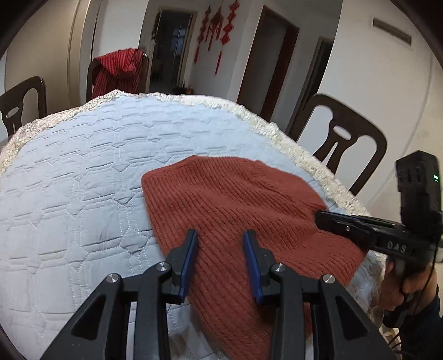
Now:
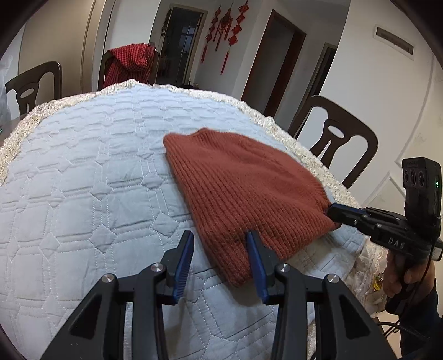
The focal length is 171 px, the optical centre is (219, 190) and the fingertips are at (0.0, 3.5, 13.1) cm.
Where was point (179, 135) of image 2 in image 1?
[163, 168]
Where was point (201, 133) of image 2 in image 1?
[189, 163]
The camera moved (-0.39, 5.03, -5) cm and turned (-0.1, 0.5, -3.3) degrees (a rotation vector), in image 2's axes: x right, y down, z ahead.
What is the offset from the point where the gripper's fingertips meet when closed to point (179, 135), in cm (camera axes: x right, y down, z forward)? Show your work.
Match in image 1: (163, 168)
Lens distortion: too large to triangulate
Depth ≈ 23.1 cm
Right of the camera ≈ -5.7 cm
Down from the camera ≈ -7.8 cm
Offset = (right, down, depth) - fingertips = (-5.7, -7.8, 23.1) - (0.0, 3.5, 13.1) = (-5.7, -11.3, 10.0) cm
Between the fingers? no
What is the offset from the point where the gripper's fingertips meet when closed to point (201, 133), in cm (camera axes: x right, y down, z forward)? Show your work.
Match in image 1: (189, 163)
Lens distortion: too large to triangulate
Depth ≈ 24.2 cm
Right of the camera ≈ -2.6 cm
Down from the camera ≈ -8.5 cm
Offset = (right, down, depth) - fingertips = (-2.6, -8.5, 24.2) - (0.0, 3.5, 13.1) = (-2.6, -12.0, 11.1) cm
Between the fingers? no
